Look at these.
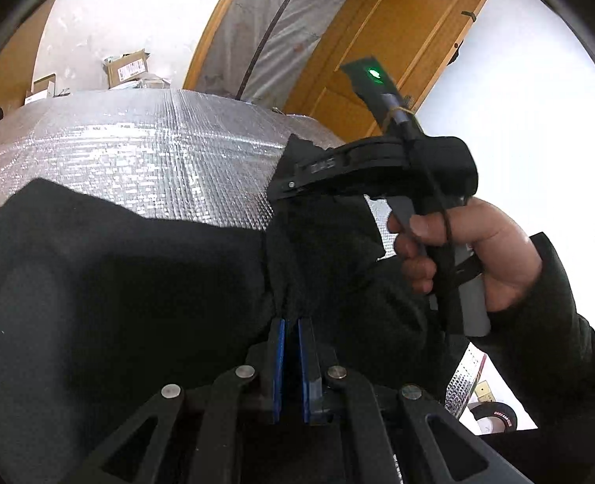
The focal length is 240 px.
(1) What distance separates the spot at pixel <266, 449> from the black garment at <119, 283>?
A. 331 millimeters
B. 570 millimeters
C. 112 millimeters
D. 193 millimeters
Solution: C.
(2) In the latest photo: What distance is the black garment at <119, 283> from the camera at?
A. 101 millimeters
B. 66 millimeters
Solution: A.
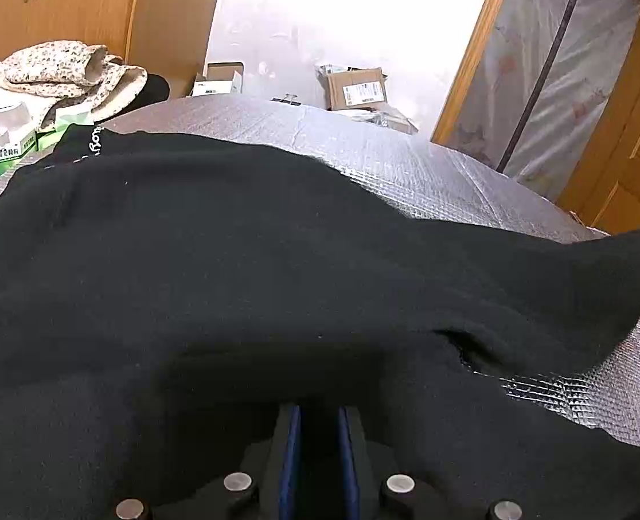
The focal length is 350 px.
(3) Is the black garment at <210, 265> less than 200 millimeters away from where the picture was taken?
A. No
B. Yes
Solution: B.
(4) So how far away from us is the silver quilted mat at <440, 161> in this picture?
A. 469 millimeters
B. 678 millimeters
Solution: A.
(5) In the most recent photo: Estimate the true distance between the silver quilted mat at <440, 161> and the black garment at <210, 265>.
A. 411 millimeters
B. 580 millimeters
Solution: A.
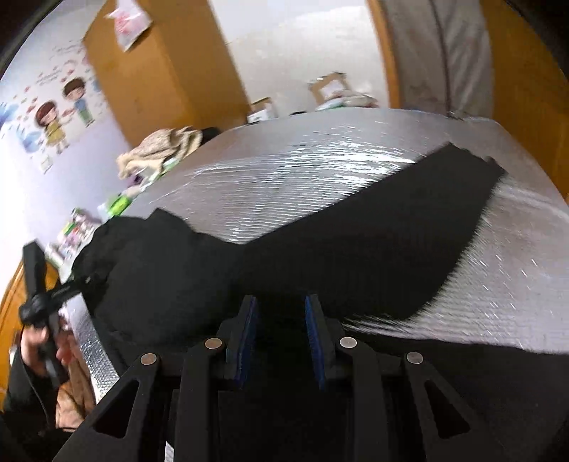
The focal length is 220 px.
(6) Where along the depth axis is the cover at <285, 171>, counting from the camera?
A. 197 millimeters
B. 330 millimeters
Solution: B.
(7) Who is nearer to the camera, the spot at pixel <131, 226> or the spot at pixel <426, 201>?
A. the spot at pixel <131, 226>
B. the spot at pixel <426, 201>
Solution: B.
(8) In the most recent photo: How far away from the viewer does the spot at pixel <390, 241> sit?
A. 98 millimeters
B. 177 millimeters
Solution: B.
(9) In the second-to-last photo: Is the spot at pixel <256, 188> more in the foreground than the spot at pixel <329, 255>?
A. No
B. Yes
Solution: A.
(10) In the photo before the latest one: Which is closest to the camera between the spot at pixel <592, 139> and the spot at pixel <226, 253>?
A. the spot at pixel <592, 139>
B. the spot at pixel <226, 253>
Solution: B.
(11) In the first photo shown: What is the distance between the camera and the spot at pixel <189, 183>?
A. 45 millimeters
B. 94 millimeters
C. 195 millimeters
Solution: C.
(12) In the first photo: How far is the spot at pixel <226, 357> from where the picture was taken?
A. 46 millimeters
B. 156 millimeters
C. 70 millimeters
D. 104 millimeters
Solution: D.
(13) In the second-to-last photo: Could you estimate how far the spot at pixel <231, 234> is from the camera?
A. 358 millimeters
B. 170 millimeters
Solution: B.
